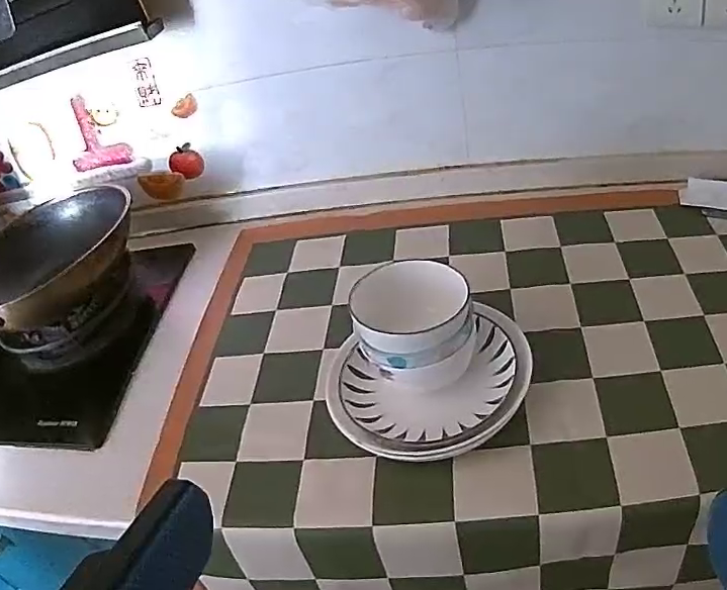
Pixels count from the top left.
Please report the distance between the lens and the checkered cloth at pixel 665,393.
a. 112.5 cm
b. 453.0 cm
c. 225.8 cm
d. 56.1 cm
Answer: d
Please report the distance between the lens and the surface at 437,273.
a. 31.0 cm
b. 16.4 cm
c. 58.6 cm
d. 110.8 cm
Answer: c
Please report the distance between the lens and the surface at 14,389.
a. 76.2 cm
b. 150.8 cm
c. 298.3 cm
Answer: a
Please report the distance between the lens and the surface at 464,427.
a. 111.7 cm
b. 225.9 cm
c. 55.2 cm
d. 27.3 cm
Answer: c
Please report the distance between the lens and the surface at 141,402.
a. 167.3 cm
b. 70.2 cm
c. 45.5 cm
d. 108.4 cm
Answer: b
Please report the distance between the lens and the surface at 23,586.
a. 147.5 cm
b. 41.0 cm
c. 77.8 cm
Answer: c
